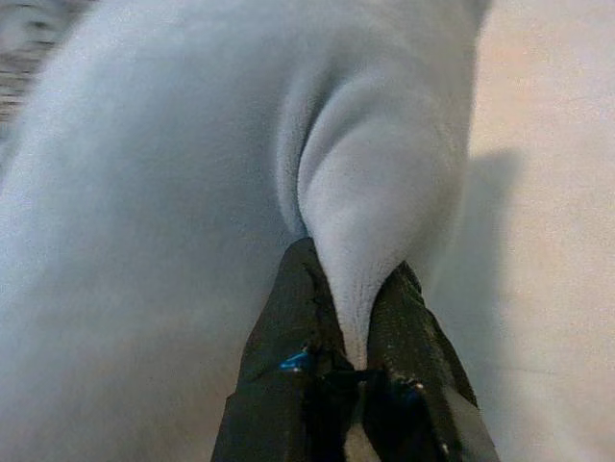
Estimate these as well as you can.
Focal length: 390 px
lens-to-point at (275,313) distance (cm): 6.7
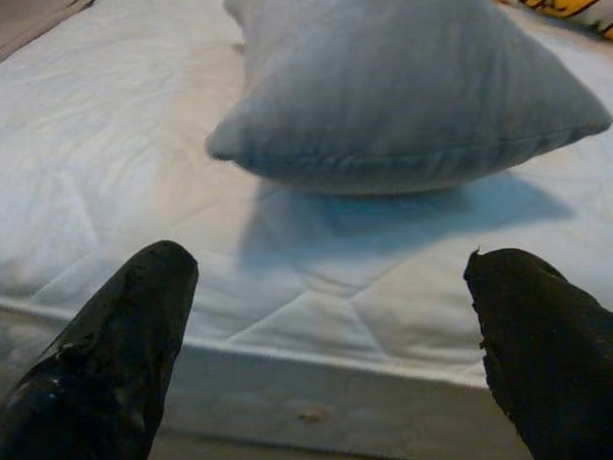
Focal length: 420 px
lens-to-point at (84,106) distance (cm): 50.6
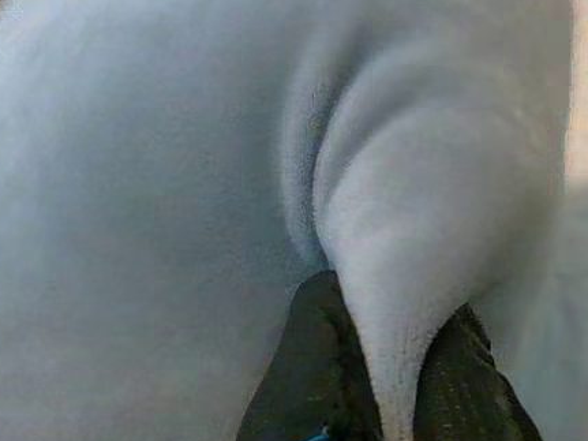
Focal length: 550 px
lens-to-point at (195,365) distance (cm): 9.7
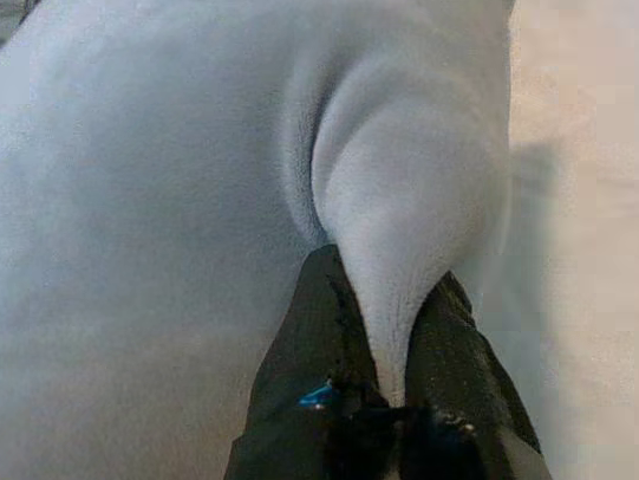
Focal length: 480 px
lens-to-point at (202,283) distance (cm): 10.2
